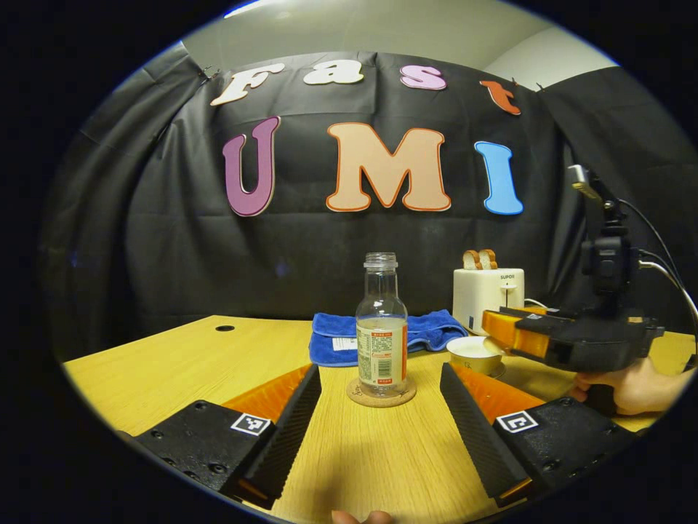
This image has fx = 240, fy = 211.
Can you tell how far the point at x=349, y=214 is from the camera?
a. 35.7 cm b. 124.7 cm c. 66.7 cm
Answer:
c
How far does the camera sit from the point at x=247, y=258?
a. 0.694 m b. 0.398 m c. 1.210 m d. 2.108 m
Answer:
a
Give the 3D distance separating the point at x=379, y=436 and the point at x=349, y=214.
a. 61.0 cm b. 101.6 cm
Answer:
a
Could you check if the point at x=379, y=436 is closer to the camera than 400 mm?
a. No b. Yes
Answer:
b
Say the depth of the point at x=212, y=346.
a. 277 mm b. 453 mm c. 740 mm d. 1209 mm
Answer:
b
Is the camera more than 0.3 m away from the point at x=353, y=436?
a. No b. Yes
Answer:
a
